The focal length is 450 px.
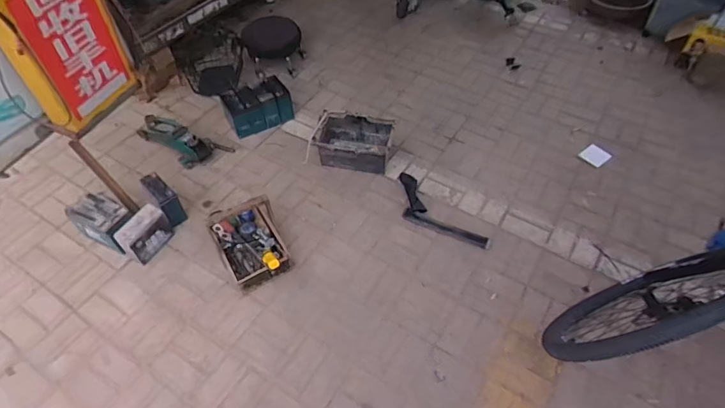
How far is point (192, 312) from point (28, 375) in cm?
51.4

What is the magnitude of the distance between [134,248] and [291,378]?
745 millimetres

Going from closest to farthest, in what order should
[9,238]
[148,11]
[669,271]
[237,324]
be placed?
[669,271]
[237,324]
[9,238]
[148,11]

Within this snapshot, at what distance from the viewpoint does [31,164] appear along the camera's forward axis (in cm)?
193.7

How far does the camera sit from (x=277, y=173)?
1923mm

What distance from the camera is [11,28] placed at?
1.32 meters

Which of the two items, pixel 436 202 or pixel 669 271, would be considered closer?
pixel 669 271

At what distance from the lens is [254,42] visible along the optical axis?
2.23 m

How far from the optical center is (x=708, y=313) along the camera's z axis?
1.15 meters

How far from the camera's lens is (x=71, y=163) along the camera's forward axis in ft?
6.33

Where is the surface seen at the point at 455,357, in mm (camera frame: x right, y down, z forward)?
(306, 508, 1475)

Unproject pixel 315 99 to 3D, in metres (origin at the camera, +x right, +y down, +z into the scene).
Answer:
(-0.226, -0.502, 2.154)

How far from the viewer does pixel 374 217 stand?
5.876 feet

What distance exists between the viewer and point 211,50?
7.545 ft

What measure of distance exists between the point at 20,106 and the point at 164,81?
2.569 ft

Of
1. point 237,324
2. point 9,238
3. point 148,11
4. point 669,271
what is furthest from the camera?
point 148,11

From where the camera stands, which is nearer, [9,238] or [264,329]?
[264,329]

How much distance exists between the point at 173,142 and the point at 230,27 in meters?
0.93

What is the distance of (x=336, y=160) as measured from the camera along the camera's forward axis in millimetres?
1884

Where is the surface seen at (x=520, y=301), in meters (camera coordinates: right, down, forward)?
(0.561, 0.348, 1.588)

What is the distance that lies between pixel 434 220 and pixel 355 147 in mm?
429

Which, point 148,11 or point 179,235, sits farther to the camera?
point 148,11

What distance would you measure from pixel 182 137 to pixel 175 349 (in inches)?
34.66
